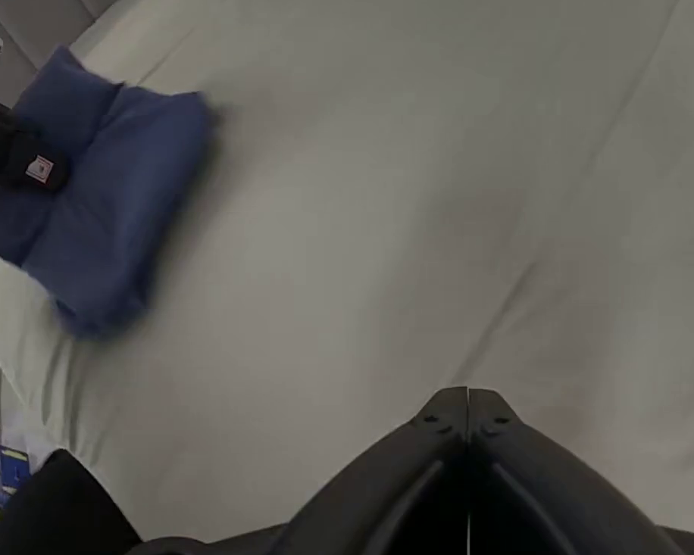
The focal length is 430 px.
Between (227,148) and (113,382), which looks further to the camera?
(227,148)

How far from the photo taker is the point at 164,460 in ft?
0.726

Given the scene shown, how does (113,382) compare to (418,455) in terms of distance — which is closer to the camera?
(418,455)

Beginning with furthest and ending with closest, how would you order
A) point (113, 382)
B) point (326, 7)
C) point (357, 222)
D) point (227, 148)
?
1. point (326, 7)
2. point (227, 148)
3. point (113, 382)
4. point (357, 222)

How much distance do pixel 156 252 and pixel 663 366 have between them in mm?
305

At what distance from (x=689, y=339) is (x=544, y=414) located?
0.071 m

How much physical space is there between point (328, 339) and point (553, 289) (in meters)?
0.108

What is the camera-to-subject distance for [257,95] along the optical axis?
12.71 inches

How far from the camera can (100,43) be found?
62.2 cm

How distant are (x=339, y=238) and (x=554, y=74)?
6.52 inches

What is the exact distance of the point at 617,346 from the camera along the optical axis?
0.504ft

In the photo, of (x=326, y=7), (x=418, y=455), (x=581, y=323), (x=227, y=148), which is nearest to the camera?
(x=418, y=455)

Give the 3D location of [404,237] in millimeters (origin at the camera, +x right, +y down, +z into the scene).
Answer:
(29, -20, 216)

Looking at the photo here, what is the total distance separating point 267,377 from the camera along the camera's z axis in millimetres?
215

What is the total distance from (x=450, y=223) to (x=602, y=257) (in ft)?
0.251

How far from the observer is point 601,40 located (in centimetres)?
21.8

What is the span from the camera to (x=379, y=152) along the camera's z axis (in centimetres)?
24.7

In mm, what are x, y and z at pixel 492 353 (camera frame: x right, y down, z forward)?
(60, 33, 175)

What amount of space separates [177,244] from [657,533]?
11.50 inches

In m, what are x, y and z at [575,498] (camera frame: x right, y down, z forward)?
(0.035, 0.039, 0.060)

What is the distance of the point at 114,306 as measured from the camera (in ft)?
0.870

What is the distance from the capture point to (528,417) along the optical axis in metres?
0.159

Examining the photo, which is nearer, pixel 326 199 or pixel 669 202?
pixel 669 202
